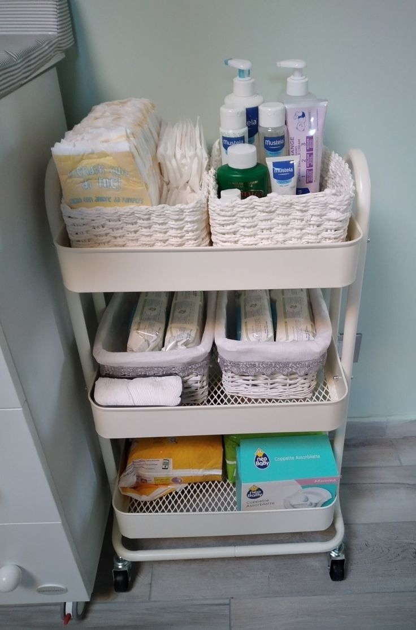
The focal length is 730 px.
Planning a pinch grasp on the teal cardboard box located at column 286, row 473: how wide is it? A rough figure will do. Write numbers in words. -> seventeen centimetres
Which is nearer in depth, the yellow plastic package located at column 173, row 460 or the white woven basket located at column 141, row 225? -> the white woven basket
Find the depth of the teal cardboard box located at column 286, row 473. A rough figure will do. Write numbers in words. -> one hundred twenty centimetres
